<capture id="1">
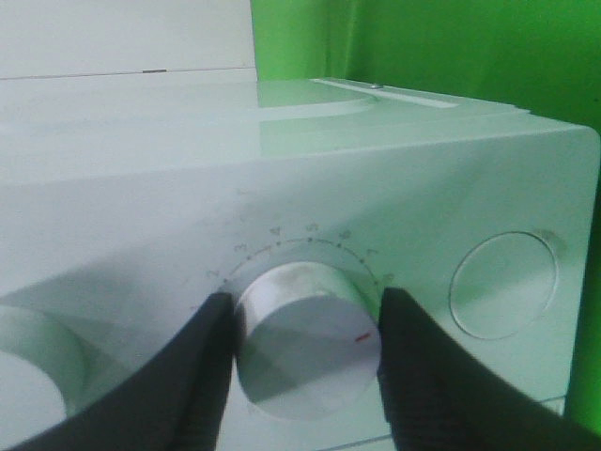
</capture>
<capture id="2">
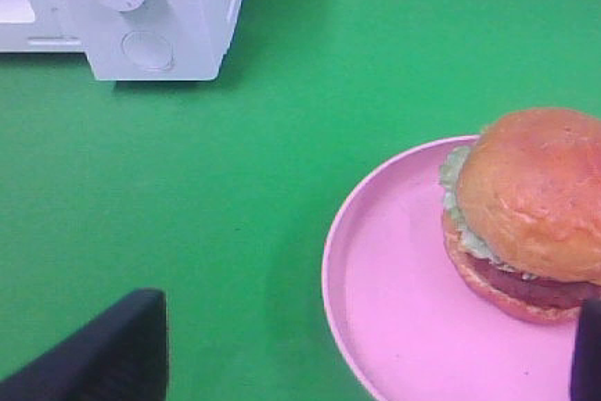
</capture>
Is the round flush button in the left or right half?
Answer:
left
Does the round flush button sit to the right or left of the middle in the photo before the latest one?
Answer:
right
